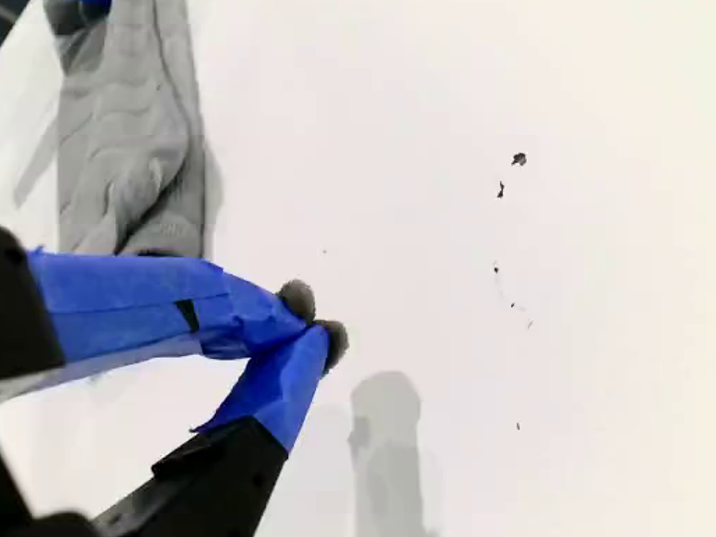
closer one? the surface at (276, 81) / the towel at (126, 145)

The surface at (276, 81) is in front.

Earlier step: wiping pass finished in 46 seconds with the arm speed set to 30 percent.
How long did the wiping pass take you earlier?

46 seconds

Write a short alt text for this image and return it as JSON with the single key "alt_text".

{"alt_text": "Blue-wrapped gripper fingers above a white surface with dark specks and a grey cloth"}

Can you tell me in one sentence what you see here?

Two gripper fingers wrapped in blue with dark tips are over a white surface that has a crumpled grey cloth at the upper left and a few small dark marks on the right.

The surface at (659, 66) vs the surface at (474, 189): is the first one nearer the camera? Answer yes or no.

yes

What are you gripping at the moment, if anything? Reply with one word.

Nothing

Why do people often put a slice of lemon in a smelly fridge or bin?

Its fresh citrus scent helps mask unpleasant smells.

